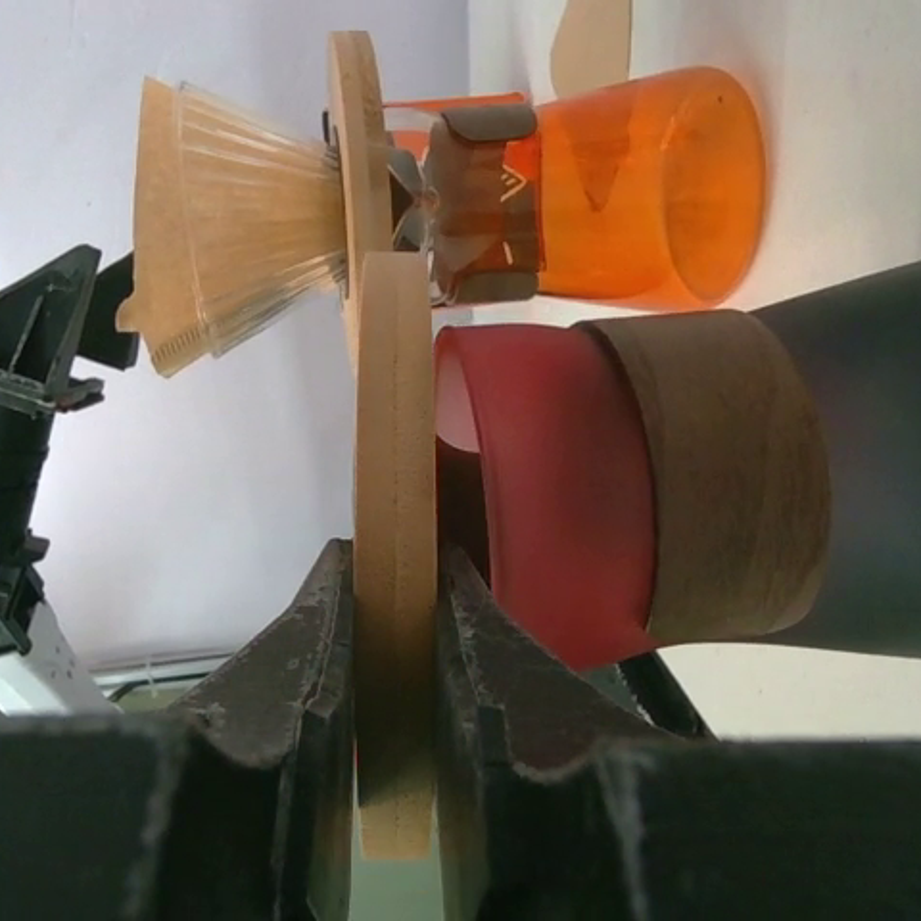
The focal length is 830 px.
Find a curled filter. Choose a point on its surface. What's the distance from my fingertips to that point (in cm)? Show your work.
Where the fingertips would meet: pixel (399, 555), depth ≈ 14.9 cm
Curled filter: pixel (240, 196), depth ≈ 26.5 cm
Ahead = object depth - fingertip depth = 26.5 - 14.9 = 11.6 cm
Right of the fingertips ≈ -5.2 cm
Down from the fingertips ≈ -10.2 cm
Distance = √(ahead² + right² + down²) = √(11.6² + (-5.2)² + (-10.2)²) = 16.3 cm
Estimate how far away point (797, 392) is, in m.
0.15
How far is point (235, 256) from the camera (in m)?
0.27
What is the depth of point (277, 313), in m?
0.29
